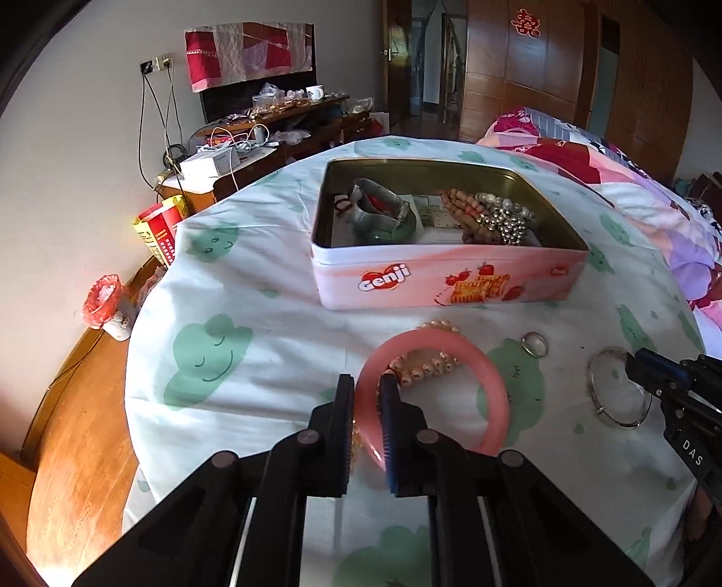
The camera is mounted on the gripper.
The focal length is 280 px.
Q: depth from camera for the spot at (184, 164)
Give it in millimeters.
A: about 803 millimeters
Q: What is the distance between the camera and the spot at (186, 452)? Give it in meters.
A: about 0.102 meters
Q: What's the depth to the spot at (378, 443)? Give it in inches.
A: about 4.2 inches
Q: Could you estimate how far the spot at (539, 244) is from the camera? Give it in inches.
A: about 8.5 inches
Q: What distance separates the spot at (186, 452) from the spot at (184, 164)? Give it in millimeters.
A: about 1132 millimeters
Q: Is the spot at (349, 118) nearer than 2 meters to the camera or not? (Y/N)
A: Y
